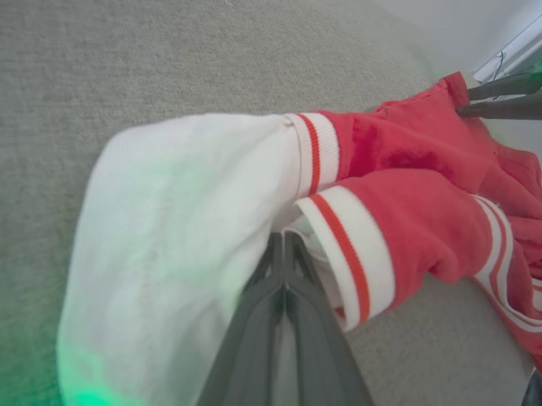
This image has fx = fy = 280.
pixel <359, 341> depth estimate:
11cm.
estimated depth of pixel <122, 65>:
11cm.
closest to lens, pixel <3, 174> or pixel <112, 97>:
Pixel <3, 174>.
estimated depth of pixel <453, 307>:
15cm.
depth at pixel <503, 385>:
14cm.
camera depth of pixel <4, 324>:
6cm.
